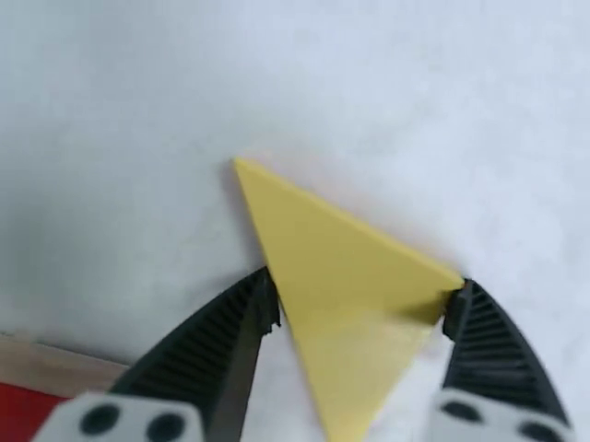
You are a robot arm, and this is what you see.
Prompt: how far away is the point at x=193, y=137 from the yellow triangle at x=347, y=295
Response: about 6.0 centimetres

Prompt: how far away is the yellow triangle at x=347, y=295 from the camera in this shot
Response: about 11.7 centimetres

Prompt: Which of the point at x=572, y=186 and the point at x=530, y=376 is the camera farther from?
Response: the point at x=572, y=186

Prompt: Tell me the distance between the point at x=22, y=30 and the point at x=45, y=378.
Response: about 9.4 centimetres

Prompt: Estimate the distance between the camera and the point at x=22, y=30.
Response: about 10.3 centimetres

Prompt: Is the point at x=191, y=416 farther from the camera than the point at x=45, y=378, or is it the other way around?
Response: the point at x=45, y=378

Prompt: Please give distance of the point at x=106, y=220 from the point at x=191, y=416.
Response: about 6.4 centimetres

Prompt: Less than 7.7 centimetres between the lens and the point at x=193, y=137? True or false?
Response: false

